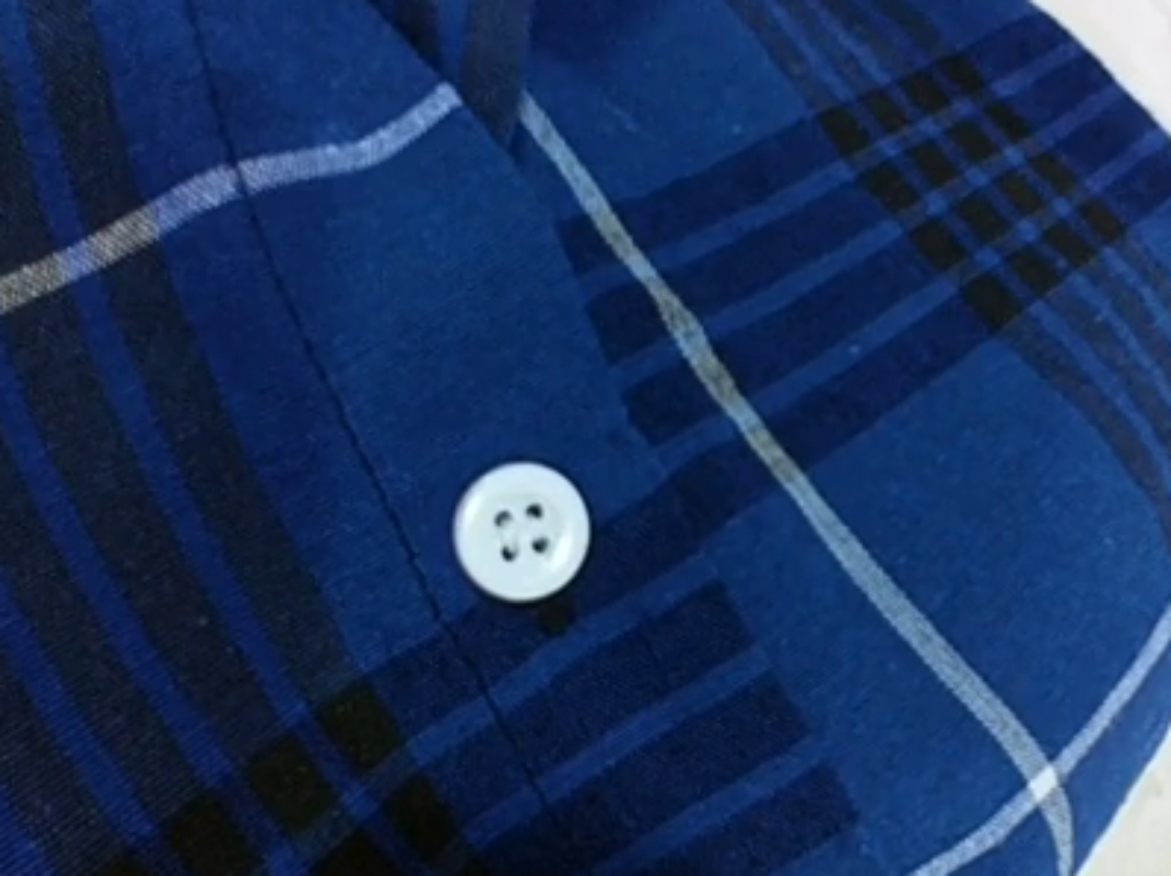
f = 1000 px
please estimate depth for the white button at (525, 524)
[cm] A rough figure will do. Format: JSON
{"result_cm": 9}
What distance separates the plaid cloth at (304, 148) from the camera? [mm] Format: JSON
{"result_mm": 86}
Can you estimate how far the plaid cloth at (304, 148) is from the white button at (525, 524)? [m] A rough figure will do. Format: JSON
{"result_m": 0.04}
